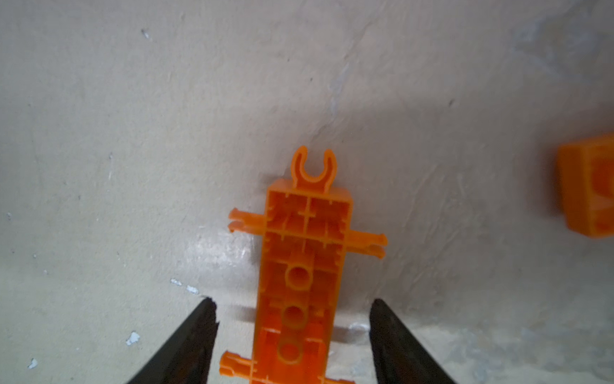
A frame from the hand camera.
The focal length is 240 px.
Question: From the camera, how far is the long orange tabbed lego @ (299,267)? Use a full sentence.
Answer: Relative to the camera, the long orange tabbed lego @ (299,267) sits at a depth of 9.8cm.

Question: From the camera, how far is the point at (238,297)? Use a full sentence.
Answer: Relative to the camera, the point at (238,297) sits at a depth of 12.5cm.

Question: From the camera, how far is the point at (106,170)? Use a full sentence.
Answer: Relative to the camera, the point at (106,170) sits at a depth of 11.7cm.

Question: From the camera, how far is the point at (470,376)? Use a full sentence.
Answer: Relative to the camera, the point at (470,376) sits at a depth of 12.3cm.

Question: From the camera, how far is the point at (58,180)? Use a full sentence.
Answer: Relative to the camera, the point at (58,180) sits at a depth of 12.0cm.

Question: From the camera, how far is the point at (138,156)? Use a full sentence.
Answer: Relative to the camera, the point at (138,156) sits at a depth of 11.4cm.

